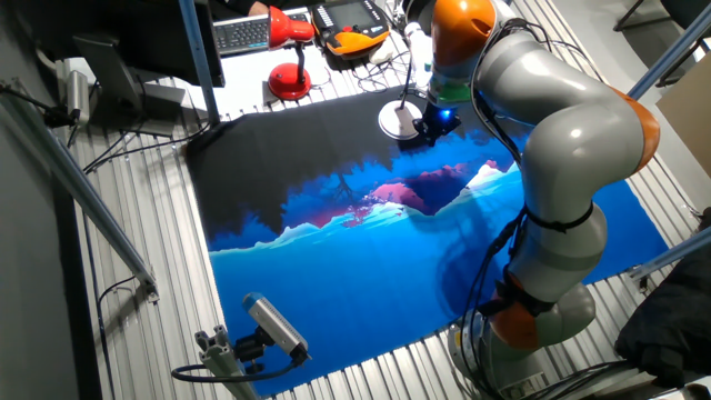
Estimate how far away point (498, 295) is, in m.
0.972
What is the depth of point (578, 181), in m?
0.746
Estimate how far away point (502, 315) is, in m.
0.958
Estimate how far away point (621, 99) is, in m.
0.786
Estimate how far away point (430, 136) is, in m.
1.299
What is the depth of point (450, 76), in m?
1.094
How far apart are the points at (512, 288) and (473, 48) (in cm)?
48.0
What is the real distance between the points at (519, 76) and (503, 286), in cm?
39.0
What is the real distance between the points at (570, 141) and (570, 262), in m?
0.238
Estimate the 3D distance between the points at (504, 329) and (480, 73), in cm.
48.2
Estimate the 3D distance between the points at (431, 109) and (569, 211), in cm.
51.1
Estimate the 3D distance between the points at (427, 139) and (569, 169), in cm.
61.1
